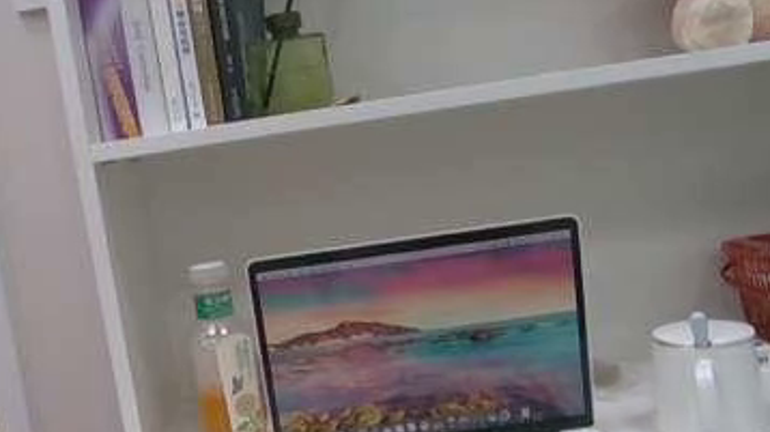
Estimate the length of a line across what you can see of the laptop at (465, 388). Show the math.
True size ≈ 29.7 cm
Edge pixels: (272, 416), (590, 371)
Apparent size = √((590 - 272)² + (416 - 371)²) = 321 px
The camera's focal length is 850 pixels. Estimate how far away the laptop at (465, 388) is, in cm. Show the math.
Depth = focal length × true size / apparent size = 850 × 29.7 / 321 = 78.6 cm
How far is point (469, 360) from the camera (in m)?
0.78
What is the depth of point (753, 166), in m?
1.07
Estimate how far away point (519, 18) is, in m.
1.05
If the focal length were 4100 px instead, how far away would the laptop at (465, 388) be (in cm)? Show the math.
Depth = focal length × true size / apparent size = 4100 × 29.7 / 321 = 379.3 cm
